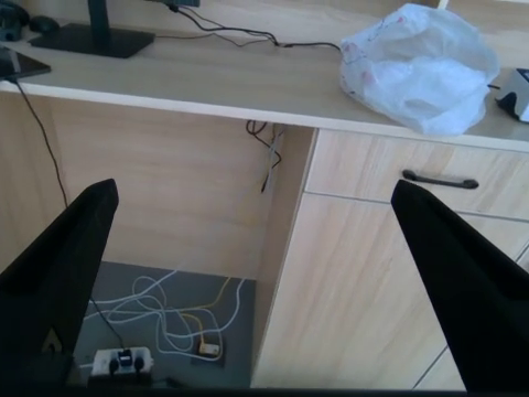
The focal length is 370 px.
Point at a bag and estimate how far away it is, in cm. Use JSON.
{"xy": [421, 67], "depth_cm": 53.4}
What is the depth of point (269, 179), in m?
1.213
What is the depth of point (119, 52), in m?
0.760
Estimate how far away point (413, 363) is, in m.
0.965
